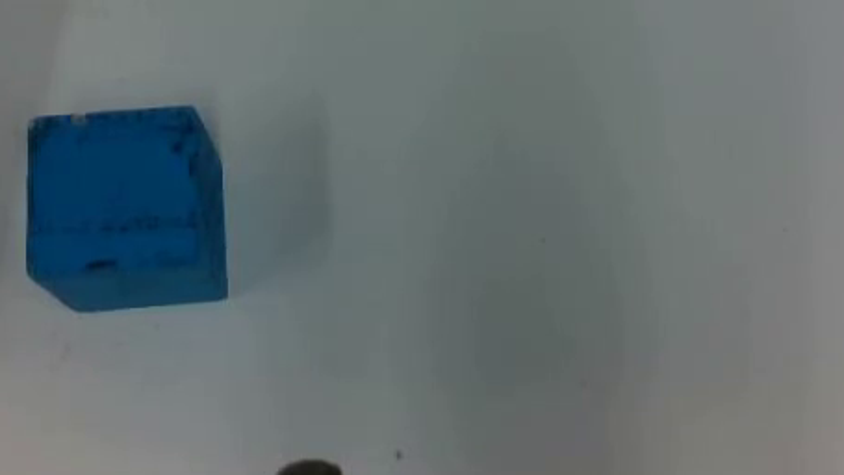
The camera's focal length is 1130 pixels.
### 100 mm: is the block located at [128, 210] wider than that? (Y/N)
N

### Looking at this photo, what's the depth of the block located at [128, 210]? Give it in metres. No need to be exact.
It's roughly 0.33 m from the lens.

